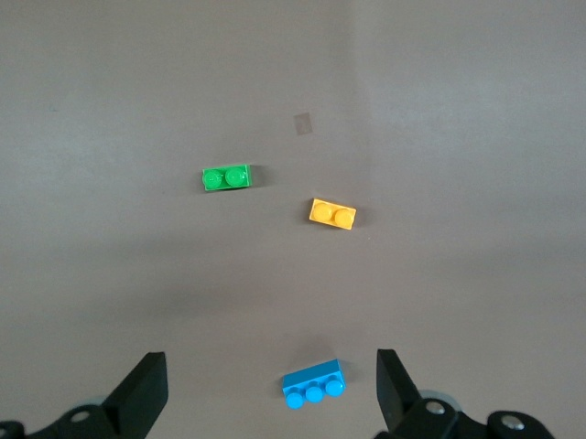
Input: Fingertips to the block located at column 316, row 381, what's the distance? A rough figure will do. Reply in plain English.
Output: Straight-line range from the fingertips to the block located at column 316, row 381: 41 centimetres.
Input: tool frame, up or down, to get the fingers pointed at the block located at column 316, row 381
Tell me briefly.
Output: You'd move down.
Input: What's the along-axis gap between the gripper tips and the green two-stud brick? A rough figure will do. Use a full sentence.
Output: The remaining forward travel before the fingers are even with the green two-stud brick is 33 centimetres.
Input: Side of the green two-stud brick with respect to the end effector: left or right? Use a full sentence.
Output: In this image, the green two-stud brick sits on the gripper's left.
